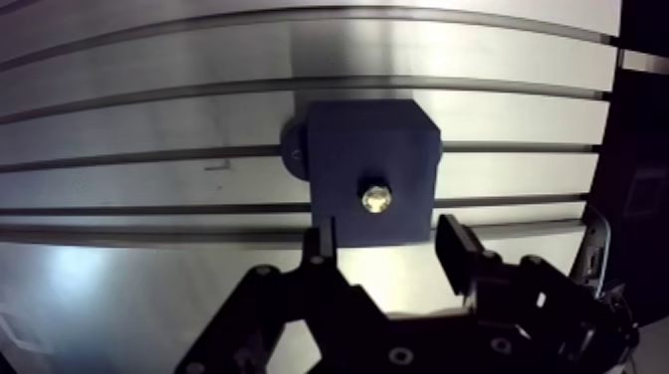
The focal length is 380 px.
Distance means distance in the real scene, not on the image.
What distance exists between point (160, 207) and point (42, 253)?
16.4 centimetres

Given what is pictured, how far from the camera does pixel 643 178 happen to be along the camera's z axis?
4.340 ft

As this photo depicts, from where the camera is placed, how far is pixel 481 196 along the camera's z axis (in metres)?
0.301

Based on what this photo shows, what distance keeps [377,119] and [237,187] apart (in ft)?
0.431

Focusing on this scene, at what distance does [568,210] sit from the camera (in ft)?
1.011

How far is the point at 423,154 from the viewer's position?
0.683 ft

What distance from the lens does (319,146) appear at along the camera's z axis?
20.7 cm

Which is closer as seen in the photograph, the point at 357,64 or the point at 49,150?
the point at 357,64

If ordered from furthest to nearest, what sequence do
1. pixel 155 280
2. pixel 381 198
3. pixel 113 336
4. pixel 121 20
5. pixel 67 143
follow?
pixel 113 336 → pixel 155 280 → pixel 67 143 → pixel 121 20 → pixel 381 198

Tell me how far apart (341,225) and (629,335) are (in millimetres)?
170

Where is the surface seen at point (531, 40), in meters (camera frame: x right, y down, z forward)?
(0.158, -0.113, 0.239)

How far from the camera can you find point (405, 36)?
0.243 m

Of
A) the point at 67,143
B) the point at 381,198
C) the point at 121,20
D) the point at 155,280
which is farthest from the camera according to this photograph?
the point at 155,280

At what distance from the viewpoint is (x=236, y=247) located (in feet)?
1.034

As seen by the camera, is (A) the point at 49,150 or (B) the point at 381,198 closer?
(B) the point at 381,198

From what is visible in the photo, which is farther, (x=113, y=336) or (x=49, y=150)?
(x=113, y=336)

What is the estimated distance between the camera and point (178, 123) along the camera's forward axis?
10.74 inches

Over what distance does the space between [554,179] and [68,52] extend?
425 millimetres

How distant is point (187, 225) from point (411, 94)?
0.213 meters

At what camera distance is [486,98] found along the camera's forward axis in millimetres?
262

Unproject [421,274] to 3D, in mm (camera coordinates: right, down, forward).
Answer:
(91, 75, 329)

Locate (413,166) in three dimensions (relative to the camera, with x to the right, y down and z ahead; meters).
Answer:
(0.053, -0.014, 0.211)

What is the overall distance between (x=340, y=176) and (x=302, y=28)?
0.108 meters
